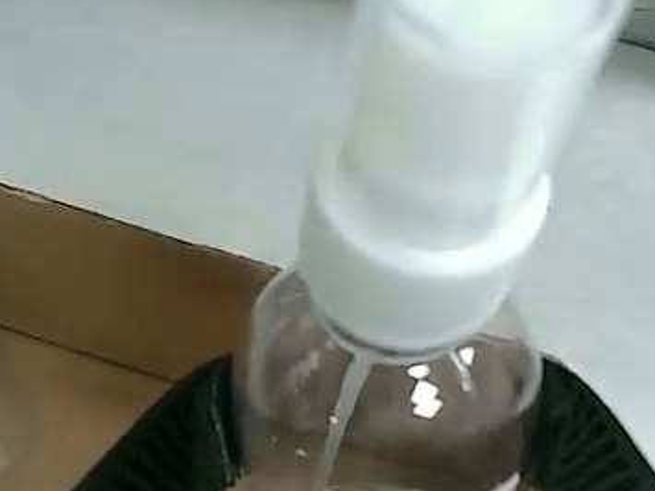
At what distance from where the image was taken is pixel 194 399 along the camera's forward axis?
0.126m

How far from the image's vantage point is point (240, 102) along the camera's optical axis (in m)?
0.289

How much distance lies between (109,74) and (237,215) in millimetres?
78

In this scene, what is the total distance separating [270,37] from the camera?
1.024 ft

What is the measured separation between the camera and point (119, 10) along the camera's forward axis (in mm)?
317

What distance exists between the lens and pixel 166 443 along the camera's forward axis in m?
0.115

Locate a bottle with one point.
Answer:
(397, 475)

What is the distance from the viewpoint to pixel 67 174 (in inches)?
10.18

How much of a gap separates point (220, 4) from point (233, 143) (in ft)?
0.247

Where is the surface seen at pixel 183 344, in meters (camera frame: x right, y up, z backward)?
(-0.033, -0.023, -0.195)

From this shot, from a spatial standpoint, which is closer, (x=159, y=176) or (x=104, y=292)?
(x=104, y=292)

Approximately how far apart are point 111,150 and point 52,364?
0.084 metres

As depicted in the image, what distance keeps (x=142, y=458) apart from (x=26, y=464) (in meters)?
0.095

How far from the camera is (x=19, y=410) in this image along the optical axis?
0.652 feet

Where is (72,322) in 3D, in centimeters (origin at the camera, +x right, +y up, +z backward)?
(-6.0, -1.8, -20.3)

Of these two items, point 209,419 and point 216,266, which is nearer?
point 209,419

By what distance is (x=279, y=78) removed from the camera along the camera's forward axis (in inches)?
11.74

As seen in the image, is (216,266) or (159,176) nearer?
(216,266)
